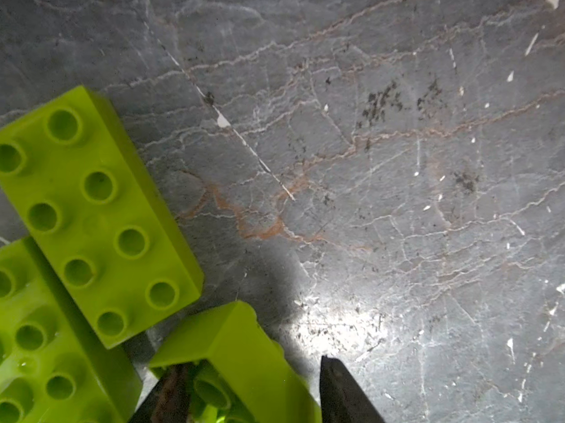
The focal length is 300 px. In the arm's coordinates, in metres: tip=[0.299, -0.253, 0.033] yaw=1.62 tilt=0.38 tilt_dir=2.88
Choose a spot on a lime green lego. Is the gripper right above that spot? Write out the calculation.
Lime green lego: at (66, 166)
Spot straight below the gripper: (253, 386)
Gap right in the picture ≈ -0.050 m
Gap up in the picture ≈ 0.064 m
Picture right, in the arm's axes = (cos(yaw), sin(yaw)) = (cos(1.62), sin(1.62)) = (-0.049, 0.999)
Picture up, in the arm's axes = (-sin(yaw), cos(yaw)) = (-0.999, -0.049)
Move = gap right × picture right + gap up × picture up = -0.050 × (-0.049, 0.999) + 0.064 × (-0.999, -0.049) = (-0.061, -0.053) m
Goal = tip + move = (0.299, -0.253) + (-0.061, -0.053) = (0.238, -0.306) m
Distance to move = √((-0.061)² + (-0.053)²) = 0.081 m
Lined up (within 0.02 m)? 0.081 ≥ 0.02, so no
